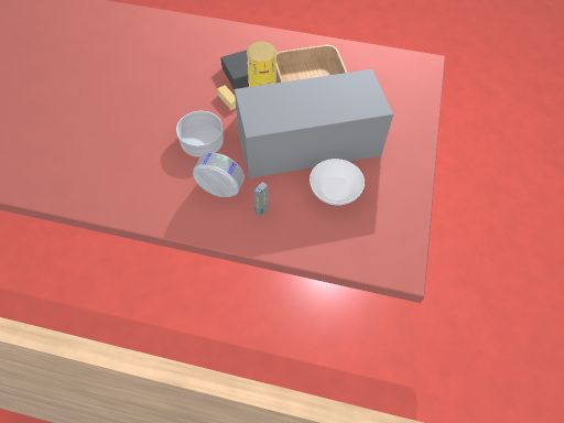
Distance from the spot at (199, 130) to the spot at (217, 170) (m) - 0.180m
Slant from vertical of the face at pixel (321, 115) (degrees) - 90°
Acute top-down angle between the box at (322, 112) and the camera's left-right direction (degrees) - 12°
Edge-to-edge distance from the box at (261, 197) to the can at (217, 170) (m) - 0.035m
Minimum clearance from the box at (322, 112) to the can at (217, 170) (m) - 0.022m
